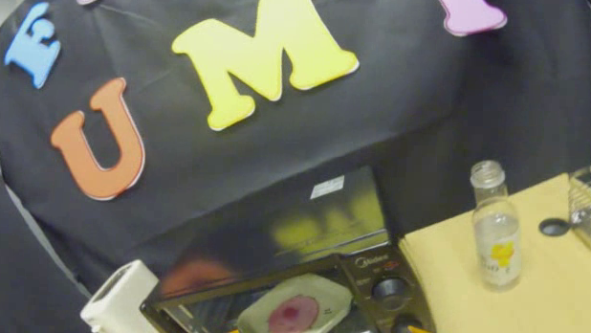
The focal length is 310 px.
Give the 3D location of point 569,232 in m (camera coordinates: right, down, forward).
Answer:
(0.451, 0.095, 0.343)

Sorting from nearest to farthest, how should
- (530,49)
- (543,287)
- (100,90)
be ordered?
(543,287) < (530,49) < (100,90)

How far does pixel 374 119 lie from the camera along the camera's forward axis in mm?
628

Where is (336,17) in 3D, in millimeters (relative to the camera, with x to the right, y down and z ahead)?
(80, -374, 594)

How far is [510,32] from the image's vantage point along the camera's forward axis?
508mm

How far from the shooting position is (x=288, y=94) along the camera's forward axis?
0.65 m

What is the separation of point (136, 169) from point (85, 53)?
0.45m

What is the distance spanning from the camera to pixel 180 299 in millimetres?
309

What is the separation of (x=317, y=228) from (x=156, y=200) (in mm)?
546

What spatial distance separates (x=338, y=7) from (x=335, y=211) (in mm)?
521

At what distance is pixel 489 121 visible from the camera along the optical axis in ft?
1.89

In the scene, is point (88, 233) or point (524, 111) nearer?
point (524, 111)

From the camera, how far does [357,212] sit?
1.072ft

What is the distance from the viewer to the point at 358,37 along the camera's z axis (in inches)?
23.40

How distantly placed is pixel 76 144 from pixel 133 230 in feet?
1.07

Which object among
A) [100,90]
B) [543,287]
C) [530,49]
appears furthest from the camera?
[100,90]

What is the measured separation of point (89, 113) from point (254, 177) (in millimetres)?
520

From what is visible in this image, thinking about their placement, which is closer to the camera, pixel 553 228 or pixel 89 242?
pixel 553 228

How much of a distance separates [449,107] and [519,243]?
0.38 m

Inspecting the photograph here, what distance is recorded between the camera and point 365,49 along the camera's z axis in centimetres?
59.7

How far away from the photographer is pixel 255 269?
29.5 centimetres

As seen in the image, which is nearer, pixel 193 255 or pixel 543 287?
pixel 543 287

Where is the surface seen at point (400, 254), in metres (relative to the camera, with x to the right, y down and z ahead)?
(0.093, 0.086, 0.249)
